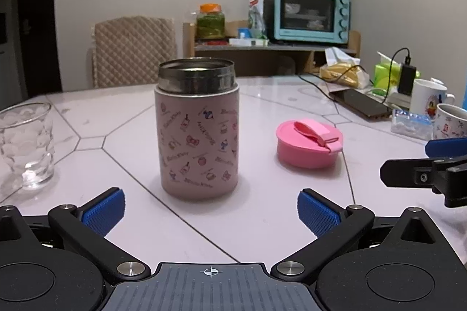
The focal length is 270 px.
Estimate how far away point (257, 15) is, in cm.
124.2
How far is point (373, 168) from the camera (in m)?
0.31
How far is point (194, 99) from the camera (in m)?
0.23
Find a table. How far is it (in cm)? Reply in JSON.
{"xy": [282, 211], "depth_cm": 24.4}
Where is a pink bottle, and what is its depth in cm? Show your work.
Location: (198, 132)
Endpoints: (156, 128), (238, 128)
Apparent size = 238 - 156 = 82 px
Physical size: about 7.8 cm
Depth = focal length * physical size / apparent size = 270 * 7.8 / 82 = 25.7 cm
